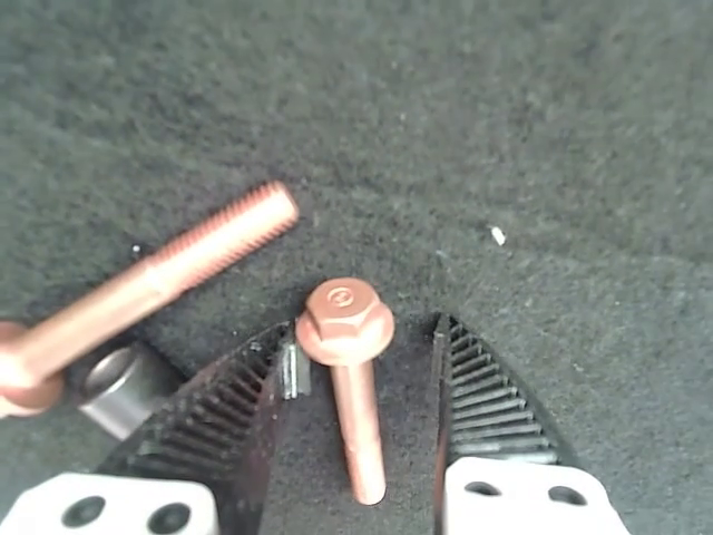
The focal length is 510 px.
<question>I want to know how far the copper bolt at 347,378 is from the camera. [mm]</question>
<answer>111</answer>
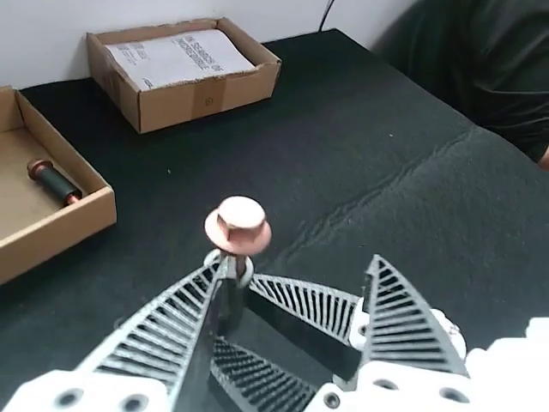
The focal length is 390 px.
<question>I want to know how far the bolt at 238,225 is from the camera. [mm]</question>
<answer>115</answer>
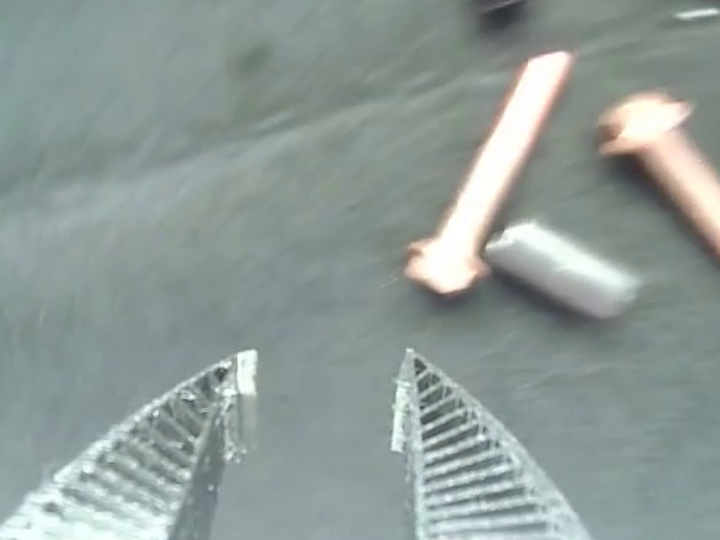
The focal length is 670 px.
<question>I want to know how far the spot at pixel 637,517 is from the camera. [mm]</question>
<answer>194</answer>
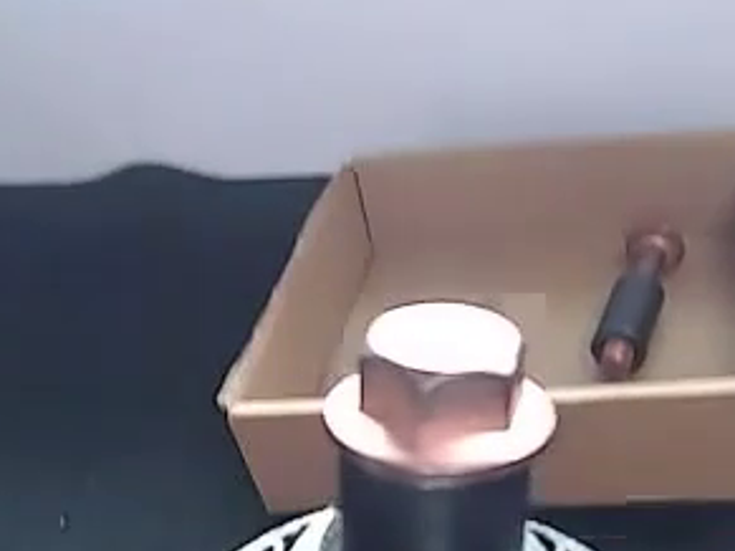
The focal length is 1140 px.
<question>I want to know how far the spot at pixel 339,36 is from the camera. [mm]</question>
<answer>493</answer>
